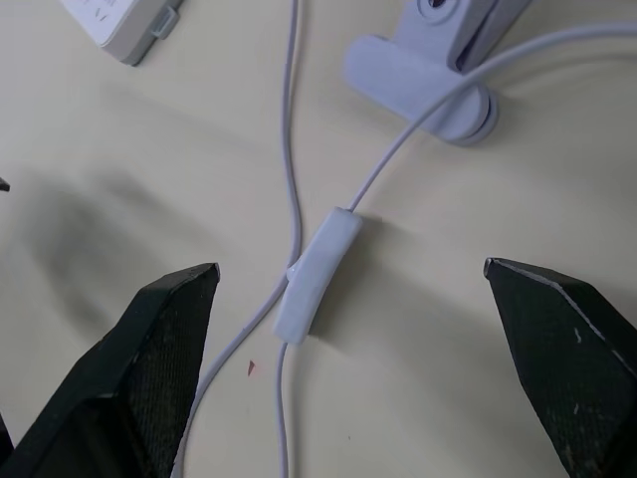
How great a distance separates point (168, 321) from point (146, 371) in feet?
0.034

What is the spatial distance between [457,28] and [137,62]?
0.835ft

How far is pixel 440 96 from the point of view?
151 millimetres

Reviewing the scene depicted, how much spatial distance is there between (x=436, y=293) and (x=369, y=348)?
0.035 metres

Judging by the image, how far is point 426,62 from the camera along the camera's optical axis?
6.11 inches

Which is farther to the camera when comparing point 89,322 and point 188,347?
point 89,322

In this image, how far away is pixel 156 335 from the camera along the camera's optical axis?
65 mm

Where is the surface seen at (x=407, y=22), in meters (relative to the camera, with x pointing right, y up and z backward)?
(0.038, 0.088, -0.159)

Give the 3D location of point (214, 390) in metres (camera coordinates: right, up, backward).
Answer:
(-0.050, -0.076, -0.196)

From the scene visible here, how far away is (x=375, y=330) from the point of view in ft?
0.528

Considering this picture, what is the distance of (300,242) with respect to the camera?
0.189 metres

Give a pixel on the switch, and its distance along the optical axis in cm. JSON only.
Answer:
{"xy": [318, 289], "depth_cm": 15.8}

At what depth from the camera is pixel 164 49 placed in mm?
290

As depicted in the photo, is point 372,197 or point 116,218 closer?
point 372,197

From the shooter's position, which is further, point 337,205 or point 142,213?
point 142,213

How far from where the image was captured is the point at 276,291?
0.620 feet

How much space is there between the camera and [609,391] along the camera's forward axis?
6.0 centimetres

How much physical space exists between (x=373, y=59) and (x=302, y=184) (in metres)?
0.066
